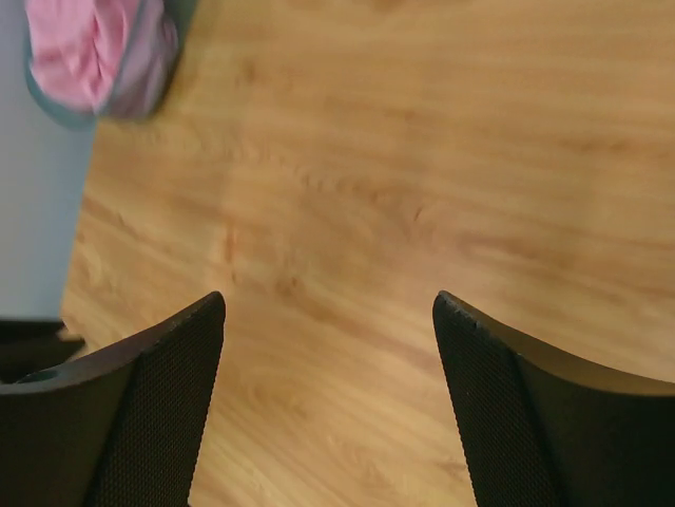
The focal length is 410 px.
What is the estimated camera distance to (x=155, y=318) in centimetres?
48.6

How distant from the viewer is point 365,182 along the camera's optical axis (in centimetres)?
33.9

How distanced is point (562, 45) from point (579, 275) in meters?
0.150

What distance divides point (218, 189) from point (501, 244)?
0.291 metres

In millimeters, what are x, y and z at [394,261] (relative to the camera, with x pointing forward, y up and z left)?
(322, -8, -49)

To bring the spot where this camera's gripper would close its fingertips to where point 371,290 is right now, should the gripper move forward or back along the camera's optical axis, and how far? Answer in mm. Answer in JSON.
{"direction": "forward", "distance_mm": 183}

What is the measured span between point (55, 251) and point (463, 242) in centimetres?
62.2

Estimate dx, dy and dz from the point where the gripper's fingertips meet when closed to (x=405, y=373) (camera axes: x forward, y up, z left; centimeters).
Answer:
(16.4, -7.3, -5.7)

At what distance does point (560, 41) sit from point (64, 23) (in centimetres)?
54.0

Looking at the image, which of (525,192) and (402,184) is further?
(402,184)

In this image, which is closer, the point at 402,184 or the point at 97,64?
the point at 402,184

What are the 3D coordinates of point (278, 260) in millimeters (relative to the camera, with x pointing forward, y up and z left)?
(387, -8, 51)

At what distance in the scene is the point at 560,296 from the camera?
25.8 centimetres

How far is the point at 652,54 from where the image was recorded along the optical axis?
23.8 cm

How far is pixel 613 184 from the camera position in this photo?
24.6 centimetres

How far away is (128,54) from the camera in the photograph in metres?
0.454

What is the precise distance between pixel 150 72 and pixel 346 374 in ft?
1.287

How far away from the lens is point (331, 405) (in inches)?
13.70

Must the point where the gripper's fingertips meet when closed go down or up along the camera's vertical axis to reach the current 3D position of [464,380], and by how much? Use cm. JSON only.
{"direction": "down", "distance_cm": 1.8}

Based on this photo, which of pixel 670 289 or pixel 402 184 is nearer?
pixel 670 289

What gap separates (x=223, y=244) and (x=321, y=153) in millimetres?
146

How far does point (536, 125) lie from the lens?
27.1cm

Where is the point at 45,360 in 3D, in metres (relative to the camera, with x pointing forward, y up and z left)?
(0.275, -0.074, 0.196)

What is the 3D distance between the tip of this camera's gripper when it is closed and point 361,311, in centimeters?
19.1

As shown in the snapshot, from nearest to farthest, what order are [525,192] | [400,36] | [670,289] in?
[670,289] → [525,192] → [400,36]

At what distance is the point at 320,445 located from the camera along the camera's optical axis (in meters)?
0.353

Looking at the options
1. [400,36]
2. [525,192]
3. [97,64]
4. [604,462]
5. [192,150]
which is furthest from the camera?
[97,64]
